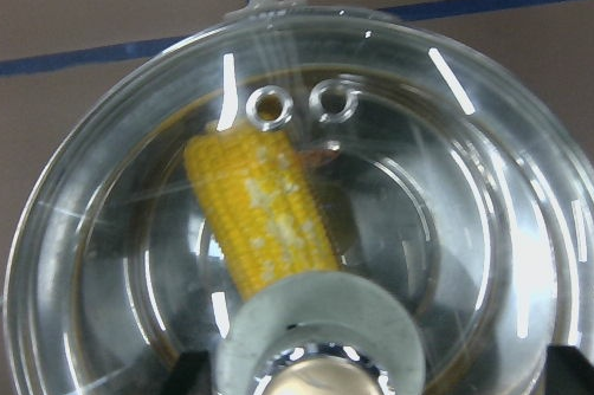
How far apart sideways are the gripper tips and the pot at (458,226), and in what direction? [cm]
5.4 cm to the right, roughly.
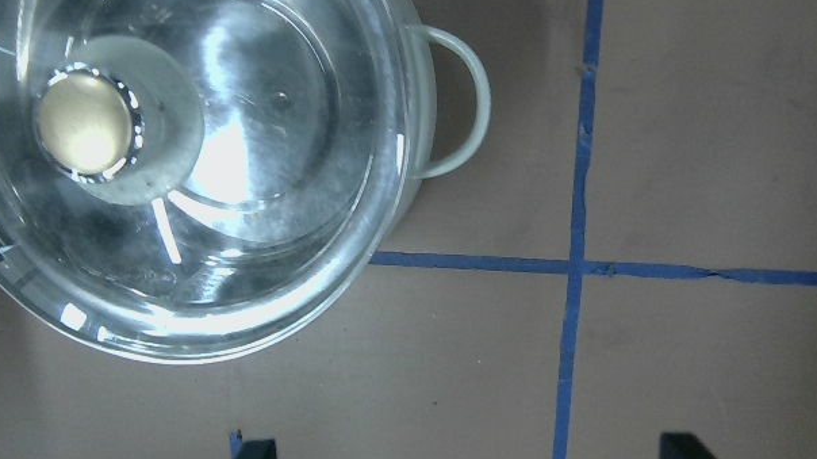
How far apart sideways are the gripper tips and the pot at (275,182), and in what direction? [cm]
10.1 cm to the left, roughly.
